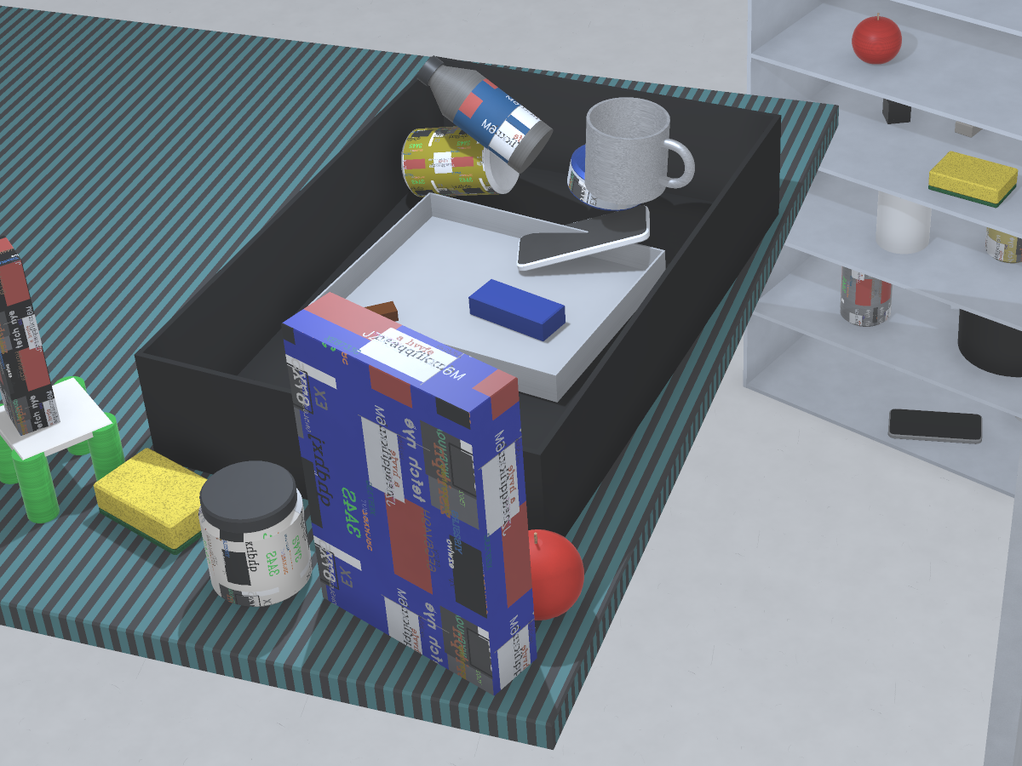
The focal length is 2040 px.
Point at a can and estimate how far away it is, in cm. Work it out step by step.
Location: (452, 164)
Edge pixels: (458, 128), (461, 195)
Size in pixels = sqrt((461 - 458)^2 + (195 - 128)^2) = 67 px
Actual size: about 7.1 cm
Depth = focal length * actual size / size in pixels = 2040 * 7.1 / 67 = 216.2 cm
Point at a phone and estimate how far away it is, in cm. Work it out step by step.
Location: (584, 243)
Edge pixels: (517, 255), (649, 221)
Size in pixels = sqrt((649 - 517)^2 + (255 - 221)^2) = 136 px
Actual size: about 14.1 cm
Depth = focal length * actual size / size in pixels = 2040 * 14.1 / 136 = 211.5 cm
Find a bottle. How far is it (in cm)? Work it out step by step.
Location: (486, 113)
Edge pixels: (424, 65), (538, 153)
Size in pixels = sqrt((538 - 424)^2 + (153 - 65)^2) = 144 px
Actual size: about 15.1 cm
Depth = focal length * actual size / size in pixels = 2040 * 15.1 / 144 = 213.9 cm
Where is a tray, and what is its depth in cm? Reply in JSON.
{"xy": [485, 249], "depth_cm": 214.1}
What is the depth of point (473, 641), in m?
1.604
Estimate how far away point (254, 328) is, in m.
2.001
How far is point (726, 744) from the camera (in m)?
2.679
